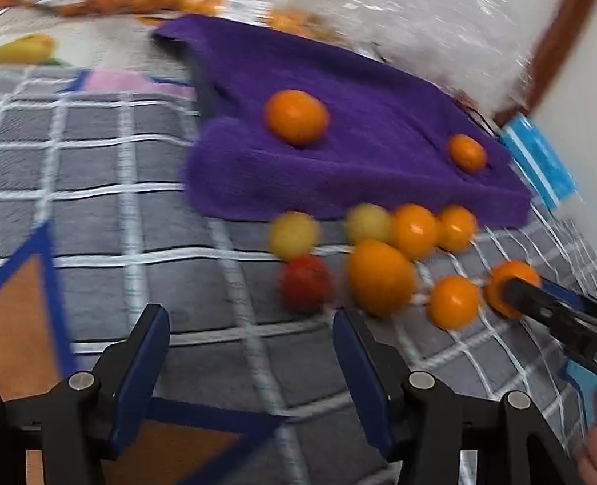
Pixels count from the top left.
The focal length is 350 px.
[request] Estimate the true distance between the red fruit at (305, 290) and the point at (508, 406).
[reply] 0.095 meters
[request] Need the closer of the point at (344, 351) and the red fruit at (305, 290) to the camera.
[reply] the point at (344, 351)
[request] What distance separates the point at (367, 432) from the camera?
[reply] 0.080 meters
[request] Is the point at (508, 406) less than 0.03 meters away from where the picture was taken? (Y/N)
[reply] N
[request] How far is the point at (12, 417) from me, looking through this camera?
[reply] 0.054 meters
